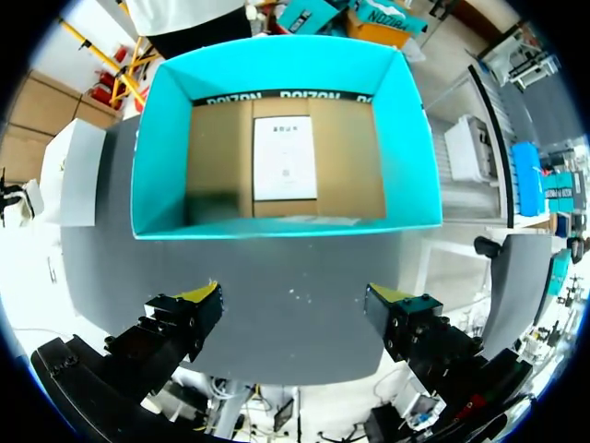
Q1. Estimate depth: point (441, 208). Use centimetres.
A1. 19.2 centimetres

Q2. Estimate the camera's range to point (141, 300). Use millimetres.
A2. 347 millimetres

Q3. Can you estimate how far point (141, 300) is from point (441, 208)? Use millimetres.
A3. 629 millimetres

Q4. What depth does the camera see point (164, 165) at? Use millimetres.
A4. 261 millimetres

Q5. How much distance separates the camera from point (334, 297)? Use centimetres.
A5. 34.9 centimetres

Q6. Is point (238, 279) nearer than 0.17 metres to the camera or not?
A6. No

